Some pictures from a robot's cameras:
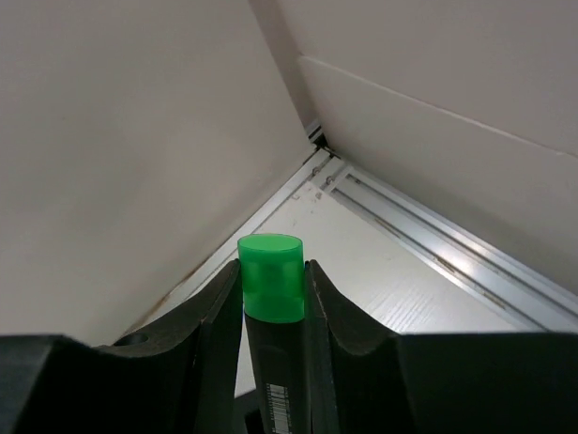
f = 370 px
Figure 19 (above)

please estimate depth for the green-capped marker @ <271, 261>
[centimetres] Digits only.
13.1
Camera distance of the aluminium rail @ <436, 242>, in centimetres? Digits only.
44.0
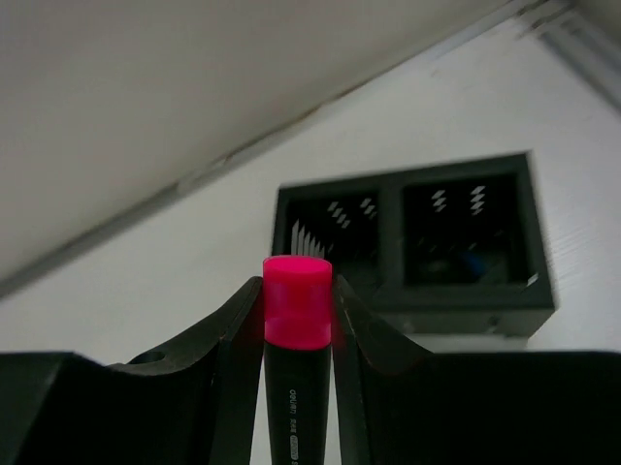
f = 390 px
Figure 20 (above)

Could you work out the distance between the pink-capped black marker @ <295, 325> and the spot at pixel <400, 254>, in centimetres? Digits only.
13.9
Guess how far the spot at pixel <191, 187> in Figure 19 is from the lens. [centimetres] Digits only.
46.8
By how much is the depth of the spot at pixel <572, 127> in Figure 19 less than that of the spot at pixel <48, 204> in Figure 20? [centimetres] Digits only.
28.1
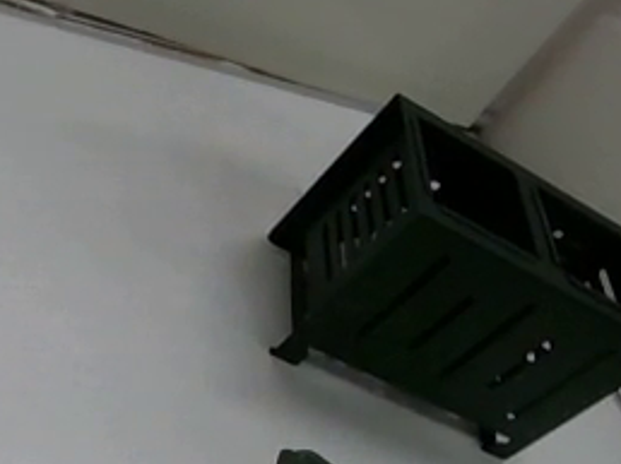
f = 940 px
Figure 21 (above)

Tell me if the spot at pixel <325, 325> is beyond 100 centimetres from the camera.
no
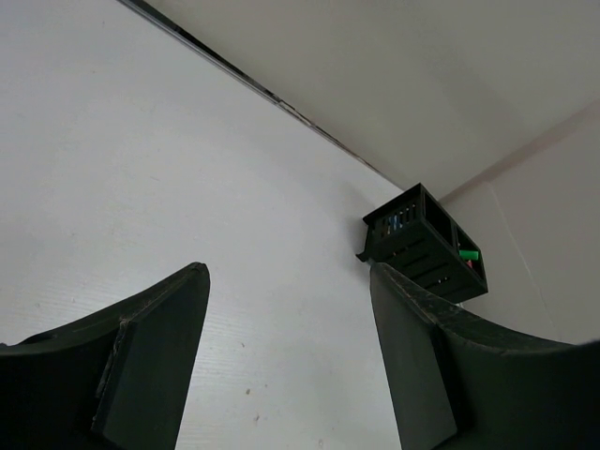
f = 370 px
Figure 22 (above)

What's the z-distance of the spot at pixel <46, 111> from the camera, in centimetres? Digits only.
35.7
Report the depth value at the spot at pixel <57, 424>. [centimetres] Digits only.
6.2
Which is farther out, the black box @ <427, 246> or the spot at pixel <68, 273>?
black box @ <427, 246>
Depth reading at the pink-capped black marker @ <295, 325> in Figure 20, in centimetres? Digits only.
13.7
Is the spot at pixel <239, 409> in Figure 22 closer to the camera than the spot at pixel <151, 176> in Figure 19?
yes
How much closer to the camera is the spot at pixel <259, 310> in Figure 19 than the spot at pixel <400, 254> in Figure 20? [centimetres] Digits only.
11.9
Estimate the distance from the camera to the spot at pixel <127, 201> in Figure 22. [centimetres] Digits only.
37.2
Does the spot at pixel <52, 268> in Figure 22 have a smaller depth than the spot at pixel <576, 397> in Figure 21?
yes
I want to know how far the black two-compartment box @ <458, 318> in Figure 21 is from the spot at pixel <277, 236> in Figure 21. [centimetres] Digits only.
14.0
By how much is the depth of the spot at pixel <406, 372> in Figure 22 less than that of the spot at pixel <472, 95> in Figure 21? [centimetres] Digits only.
85.7
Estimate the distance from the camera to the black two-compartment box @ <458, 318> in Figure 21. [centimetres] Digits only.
53.9
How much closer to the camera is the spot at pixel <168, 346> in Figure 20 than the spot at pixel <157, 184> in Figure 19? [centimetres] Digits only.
35.3
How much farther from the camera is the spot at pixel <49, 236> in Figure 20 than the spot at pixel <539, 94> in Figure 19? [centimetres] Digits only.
33.3
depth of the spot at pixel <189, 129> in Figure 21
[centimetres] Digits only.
65.7
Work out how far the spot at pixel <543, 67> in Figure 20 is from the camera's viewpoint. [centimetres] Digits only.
41.1
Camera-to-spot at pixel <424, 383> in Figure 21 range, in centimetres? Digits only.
57.8
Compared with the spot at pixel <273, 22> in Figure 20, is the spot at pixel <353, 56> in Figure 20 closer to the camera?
no
